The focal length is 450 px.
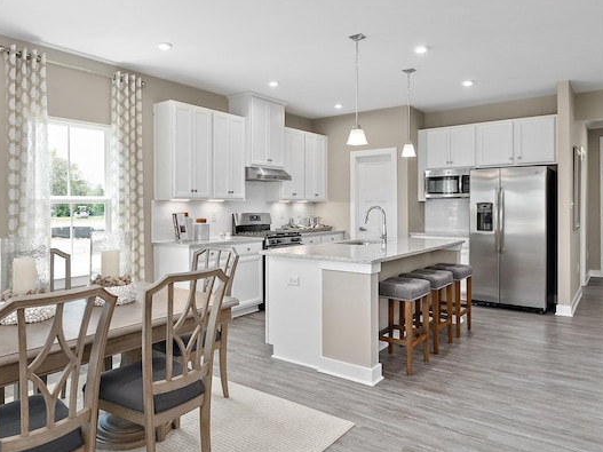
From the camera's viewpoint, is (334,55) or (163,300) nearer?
(163,300)

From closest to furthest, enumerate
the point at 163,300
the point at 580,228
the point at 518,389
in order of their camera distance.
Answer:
the point at 163,300 < the point at 518,389 < the point at 580,228

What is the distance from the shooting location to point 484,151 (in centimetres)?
629

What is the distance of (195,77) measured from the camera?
5.03 m

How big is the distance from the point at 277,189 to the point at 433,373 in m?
3.78

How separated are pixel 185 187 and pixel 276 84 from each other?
65.1 inches

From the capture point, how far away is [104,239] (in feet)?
7.94

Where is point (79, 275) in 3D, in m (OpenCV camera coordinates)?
(-2.15, 0.48, 4.32)

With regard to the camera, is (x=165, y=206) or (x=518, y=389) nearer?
(x=518, y=389)

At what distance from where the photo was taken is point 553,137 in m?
5.76

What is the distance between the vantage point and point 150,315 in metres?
1.83

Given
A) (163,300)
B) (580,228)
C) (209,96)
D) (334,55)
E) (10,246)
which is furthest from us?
(580,228)

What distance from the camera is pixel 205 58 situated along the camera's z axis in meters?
4.42

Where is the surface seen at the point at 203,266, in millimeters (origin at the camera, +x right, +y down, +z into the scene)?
(-1040, 422, 4736)

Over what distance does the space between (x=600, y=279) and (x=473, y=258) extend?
349 cm

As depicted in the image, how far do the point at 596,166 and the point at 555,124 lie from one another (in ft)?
9.64

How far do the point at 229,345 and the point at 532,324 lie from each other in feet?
10.8

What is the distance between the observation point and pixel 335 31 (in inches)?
148

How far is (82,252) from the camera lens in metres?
4.34

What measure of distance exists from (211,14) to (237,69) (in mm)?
1377

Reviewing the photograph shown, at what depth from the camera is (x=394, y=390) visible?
126 inches

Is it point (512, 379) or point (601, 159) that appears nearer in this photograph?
point (512, 379)

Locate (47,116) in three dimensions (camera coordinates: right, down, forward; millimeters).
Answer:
(-2267, -980, 3954)
